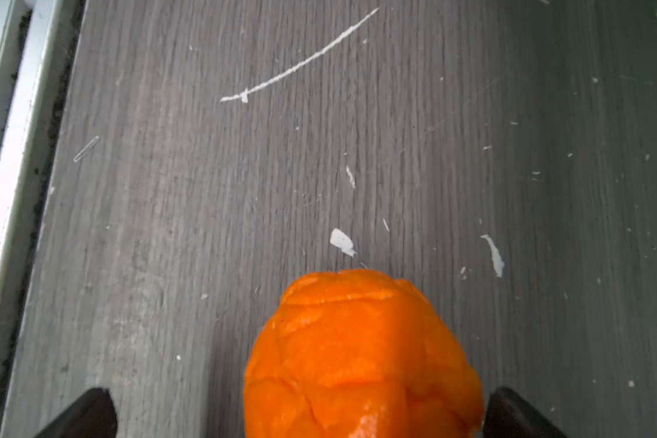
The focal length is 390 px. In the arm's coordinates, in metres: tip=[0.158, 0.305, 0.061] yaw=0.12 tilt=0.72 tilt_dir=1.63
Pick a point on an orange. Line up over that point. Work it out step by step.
Orange: pixel (363, 389)
Where the gripper would land: (308, 405)
Offset right in the picture ~ 0.011 m
Offset up in the picture ~ 0.006 m
Picture right, in the arm's axes = (cos(yaw), sin(yaw)) = (cos(0.12), sin(0.12)) = (0.993, 0.120)
Picture up, in the arm's axes = (-sin(yaw), cos(yaw)) = (-0.120, 0.993)
Move = offset right * picture right + offset up * picture up = 0.011 * (0.993, 0.120) + 0.006 * (-0.120, 0.993) = (0.010, 0.007) m
Goal = tip + move = (0.158, 0.305) + (0.010, 0.007) = (0.168, 0.312) m
Length of the move = sqrt(0.010**2 + 0.007**2) = 0.012 m
Lined up before the move (within 0.02 m)? 0.012 < 0.02, so yes
